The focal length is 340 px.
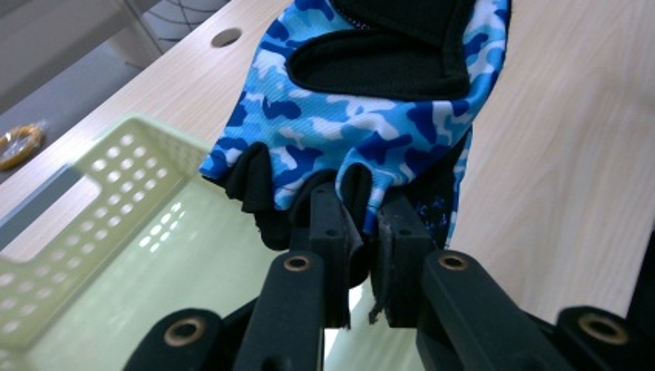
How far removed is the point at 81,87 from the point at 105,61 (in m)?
0.16

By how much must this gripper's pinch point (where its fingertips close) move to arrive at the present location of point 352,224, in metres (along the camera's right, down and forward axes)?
(-0.003, 0.003, -0.026)

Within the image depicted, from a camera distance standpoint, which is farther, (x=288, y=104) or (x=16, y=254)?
(x=16, y=254)

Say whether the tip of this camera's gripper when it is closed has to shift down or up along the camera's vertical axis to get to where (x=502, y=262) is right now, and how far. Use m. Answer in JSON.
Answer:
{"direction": "down", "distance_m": 0.044}

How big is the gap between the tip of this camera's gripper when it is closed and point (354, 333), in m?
0.14

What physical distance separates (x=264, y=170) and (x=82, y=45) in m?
1.23

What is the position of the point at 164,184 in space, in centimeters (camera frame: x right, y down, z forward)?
(-16.1, -0.1, 32.9)

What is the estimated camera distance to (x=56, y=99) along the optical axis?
1288 mm

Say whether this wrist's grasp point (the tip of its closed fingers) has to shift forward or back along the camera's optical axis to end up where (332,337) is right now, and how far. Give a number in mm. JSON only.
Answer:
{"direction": "forward", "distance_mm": 109}

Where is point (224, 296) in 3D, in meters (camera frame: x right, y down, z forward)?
(-0.080, 0.085, 0.259)

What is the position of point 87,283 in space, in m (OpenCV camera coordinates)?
(-0.213, 0.087, 0.295)

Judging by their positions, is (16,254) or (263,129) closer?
(263,129)

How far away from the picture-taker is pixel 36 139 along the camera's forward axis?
46.15 inches

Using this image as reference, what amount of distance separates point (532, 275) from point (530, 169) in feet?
0.28

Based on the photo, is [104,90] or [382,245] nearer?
[382,245]

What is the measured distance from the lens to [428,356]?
0.07 metres

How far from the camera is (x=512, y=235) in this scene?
233mm

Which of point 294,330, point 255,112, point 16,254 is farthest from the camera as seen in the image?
point 16,254

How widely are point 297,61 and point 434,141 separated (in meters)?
0.05

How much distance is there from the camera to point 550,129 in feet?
0.90

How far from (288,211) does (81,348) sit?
0.27m

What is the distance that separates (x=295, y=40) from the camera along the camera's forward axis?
10.4 centimetres

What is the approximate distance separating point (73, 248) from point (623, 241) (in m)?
0.41

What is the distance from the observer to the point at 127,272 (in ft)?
0.96

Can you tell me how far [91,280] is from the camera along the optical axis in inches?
11.65

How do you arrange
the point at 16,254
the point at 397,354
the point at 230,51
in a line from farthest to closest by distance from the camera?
1. the point at 230,51
2. the point at 16,254
3. the point at 397,354

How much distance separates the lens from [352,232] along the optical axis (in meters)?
0.09
